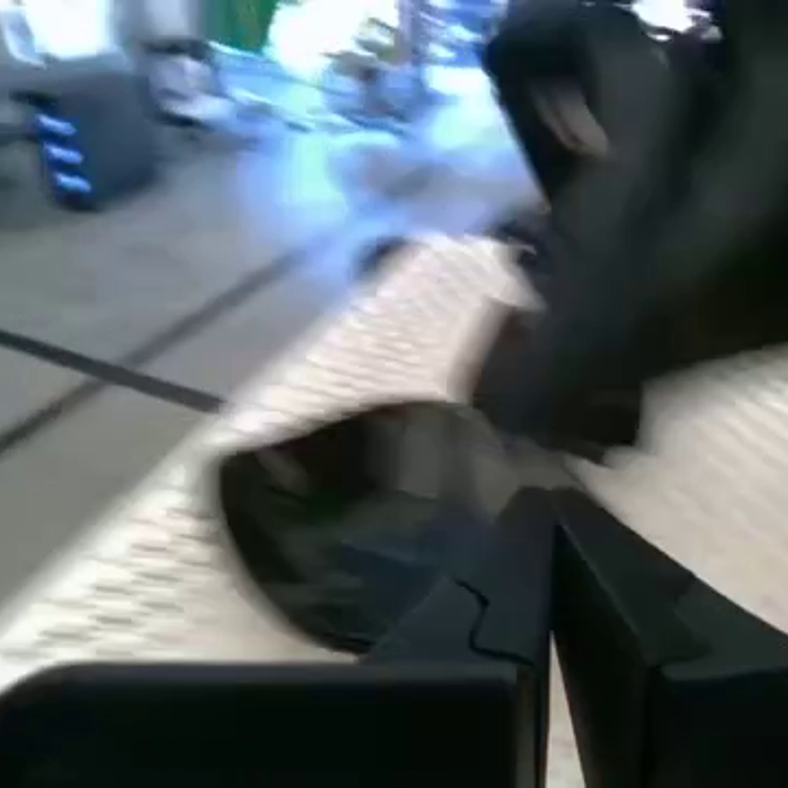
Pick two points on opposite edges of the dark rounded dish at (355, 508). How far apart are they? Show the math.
Actual size ~ 7.8 cm
Edge pixels: (260, 590), (457, 406)
Size in pixels = sqrt((457 - 260)**2 + (590 - 406)**2) = 270 px
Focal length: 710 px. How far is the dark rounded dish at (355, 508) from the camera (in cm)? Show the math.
Depth = focal length * actual size / size in pixels = 710 * 7.8 / 270 = 20.5 cm
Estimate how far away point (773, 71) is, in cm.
11.5
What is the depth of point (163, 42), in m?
3.771
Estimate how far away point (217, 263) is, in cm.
264.4
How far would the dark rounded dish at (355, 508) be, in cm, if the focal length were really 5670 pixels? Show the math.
Depth = focal length * actual size / size in pixels = 5670 * 7.8 / 270 = 163.8 cm
